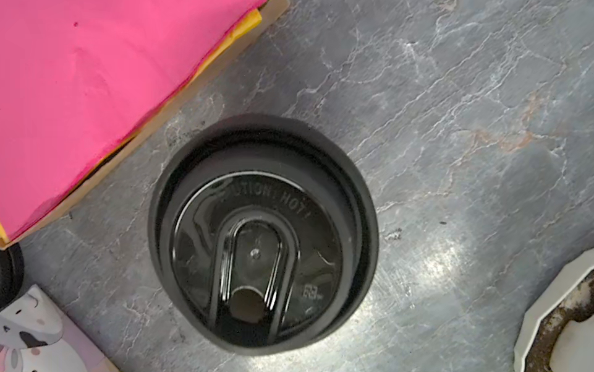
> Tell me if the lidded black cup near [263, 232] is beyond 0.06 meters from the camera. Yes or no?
Yes.
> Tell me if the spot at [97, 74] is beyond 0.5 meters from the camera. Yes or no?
No.
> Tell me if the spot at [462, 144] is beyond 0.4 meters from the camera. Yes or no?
No.
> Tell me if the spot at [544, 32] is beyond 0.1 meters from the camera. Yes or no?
Yes.
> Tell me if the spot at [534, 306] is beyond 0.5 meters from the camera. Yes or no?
No.
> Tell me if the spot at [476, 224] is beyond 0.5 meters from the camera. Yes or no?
No.
